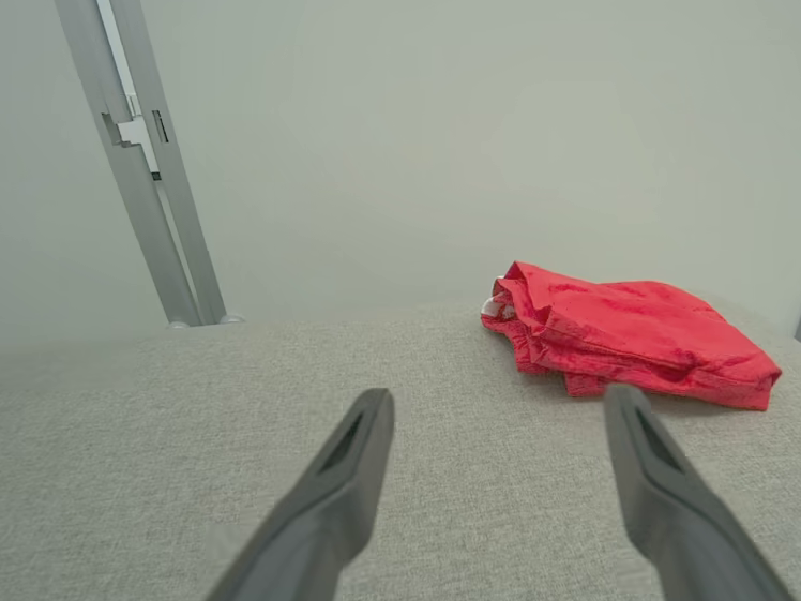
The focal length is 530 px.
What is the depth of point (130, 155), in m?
0.611
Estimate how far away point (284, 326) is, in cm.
42.2
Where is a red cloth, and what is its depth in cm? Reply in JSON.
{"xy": [634, 333], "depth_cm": 31.2}
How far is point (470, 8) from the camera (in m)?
0.599
